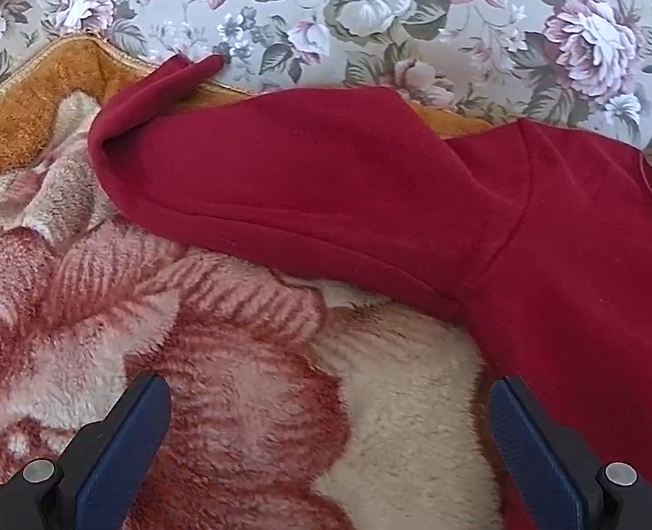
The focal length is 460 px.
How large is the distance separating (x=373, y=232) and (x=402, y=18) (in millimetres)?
197

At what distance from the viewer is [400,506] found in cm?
15.4

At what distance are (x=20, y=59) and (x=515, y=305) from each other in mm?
432

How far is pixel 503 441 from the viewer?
100mm

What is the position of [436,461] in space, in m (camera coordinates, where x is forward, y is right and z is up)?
(0.168, 0.044, -0.079)

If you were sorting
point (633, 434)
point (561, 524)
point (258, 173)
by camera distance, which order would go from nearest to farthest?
point (561, 524) → point (633, 434) → point (258, 173)

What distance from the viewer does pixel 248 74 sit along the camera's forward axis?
0.37 m

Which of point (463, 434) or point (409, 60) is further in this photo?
point (409, 60)

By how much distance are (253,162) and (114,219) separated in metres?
0.09

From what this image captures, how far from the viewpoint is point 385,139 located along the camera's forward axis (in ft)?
0.82

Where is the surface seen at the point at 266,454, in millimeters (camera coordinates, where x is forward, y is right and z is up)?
(166, -23, -74)

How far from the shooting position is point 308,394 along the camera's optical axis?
0.18 metres

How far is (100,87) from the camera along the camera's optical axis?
361 millimetres

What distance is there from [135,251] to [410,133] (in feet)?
0.55

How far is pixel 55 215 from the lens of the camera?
243 mm

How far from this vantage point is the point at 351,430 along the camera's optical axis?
6.90 inches

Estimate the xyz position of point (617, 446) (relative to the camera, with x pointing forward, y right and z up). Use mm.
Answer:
(144, 117, -73)

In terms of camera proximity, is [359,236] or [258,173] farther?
[258,173]

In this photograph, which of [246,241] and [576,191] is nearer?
[246,241]

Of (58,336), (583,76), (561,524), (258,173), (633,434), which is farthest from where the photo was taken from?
(583,76)

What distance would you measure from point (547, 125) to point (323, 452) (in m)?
0.28

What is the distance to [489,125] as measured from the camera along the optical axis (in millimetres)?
320

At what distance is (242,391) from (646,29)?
1.231ft
